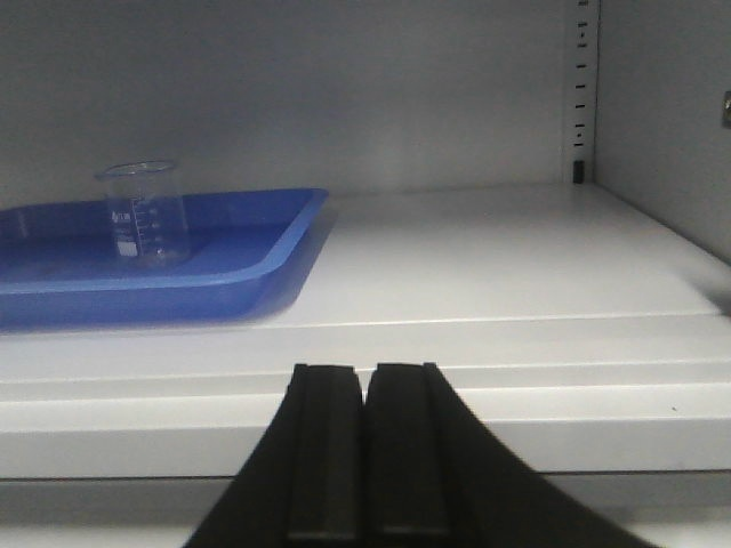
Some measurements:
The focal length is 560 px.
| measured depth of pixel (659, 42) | 44.2 cm |
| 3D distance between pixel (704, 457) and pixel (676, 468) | 1.1 cm |
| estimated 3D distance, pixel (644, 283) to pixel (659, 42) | 22.3 cm |
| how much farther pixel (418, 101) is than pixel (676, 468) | 39.4 cm |
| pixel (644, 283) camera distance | 33.2 cm |
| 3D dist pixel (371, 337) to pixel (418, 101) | 39.9 cm |
